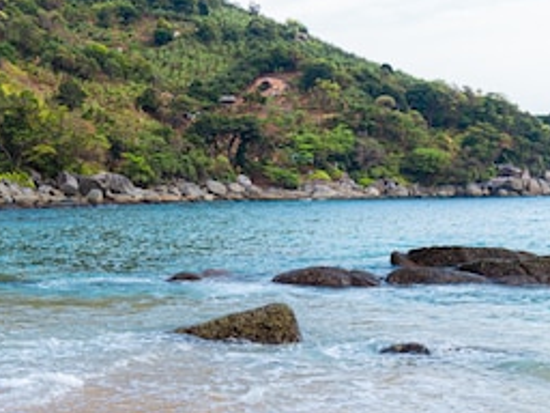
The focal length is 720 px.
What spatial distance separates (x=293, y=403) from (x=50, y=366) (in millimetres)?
3283

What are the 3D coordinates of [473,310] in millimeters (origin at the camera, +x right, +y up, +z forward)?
(3825, -2072, 15599)

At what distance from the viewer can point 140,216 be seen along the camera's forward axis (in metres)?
48.9

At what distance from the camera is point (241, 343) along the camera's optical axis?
11.4m

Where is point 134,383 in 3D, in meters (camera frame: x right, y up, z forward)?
(-1.68, -2.11, 8.50)

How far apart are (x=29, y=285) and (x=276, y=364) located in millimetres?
9773

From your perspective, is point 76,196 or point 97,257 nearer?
point 97,257

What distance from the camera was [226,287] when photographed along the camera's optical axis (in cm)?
1868

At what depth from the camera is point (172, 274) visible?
67.7 ft

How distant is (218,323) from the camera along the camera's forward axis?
11.7 m

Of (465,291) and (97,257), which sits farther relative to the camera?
(97,257)

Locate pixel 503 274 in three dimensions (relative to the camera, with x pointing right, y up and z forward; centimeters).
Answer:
(567, -173, 2020)

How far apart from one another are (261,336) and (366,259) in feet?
48.9

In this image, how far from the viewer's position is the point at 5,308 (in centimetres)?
1385

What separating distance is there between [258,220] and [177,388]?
1534 inches

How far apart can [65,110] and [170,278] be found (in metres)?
55.8

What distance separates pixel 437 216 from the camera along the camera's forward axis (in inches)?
2244

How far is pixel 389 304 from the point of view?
16253 mm

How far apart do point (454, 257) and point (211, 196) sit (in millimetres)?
57338

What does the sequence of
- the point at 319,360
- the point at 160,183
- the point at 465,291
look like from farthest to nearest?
the point at 160,183 → the point at 465,291 → the point at 319,360

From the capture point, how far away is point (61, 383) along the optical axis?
821cm

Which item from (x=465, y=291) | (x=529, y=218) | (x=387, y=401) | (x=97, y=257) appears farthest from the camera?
(x=529, y=218)

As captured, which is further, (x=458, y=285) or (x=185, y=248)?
(x=185, y=248)
